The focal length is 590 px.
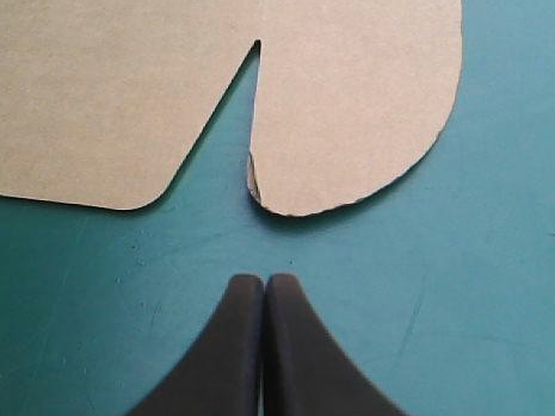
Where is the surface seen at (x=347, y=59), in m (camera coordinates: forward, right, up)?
(0.283, 0.034, 0.072)

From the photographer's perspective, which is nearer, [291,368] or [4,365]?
[291,368]

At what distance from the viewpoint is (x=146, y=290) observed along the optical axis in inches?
9.44

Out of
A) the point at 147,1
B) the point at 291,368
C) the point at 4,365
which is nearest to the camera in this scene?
the point at 291,368

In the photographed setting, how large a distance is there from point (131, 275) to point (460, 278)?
0.133 meters

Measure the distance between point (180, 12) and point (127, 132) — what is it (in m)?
0.072

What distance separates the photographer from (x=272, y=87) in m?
0.275

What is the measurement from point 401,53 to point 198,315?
15.7cm

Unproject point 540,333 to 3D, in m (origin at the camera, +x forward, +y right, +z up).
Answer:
(0.239, 0.102, -0.048)

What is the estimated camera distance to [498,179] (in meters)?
0.263

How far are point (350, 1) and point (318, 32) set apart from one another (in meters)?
0.028

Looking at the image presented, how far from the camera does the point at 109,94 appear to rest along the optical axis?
0.270 meters

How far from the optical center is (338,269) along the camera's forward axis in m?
0.246

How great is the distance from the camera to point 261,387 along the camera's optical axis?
0.107 m

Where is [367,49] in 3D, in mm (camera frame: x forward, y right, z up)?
(285, 44, 78)

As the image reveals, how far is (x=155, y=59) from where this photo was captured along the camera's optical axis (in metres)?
0.279

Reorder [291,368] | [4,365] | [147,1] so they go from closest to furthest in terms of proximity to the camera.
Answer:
[291,368] → [4,365] → [147,1]

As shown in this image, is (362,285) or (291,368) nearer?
(291,368)

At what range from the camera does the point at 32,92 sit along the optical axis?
0.884 ft

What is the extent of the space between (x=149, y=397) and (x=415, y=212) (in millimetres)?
195

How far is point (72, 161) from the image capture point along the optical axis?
0.845 feet

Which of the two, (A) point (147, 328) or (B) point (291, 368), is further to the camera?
(A) point (147, 328)

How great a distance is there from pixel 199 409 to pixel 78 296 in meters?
0.178
